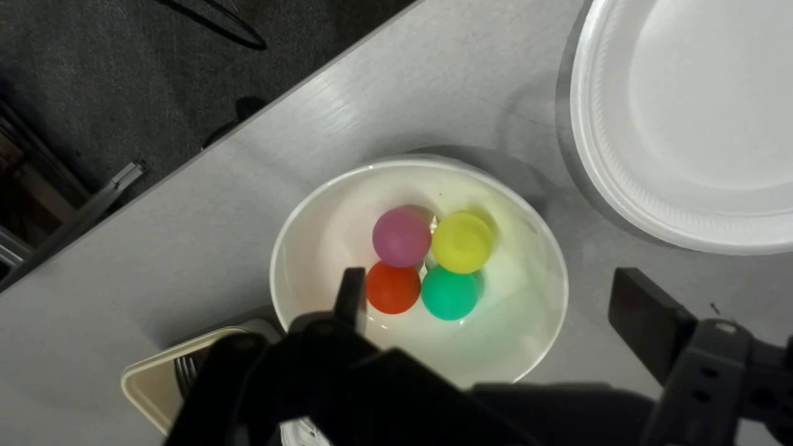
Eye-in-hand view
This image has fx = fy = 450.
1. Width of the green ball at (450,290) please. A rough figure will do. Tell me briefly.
About 38 mm across.
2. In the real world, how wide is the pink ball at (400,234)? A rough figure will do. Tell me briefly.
Probably around 38 mm.
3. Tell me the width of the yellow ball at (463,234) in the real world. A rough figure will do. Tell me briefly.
Best guess: 39 mm.
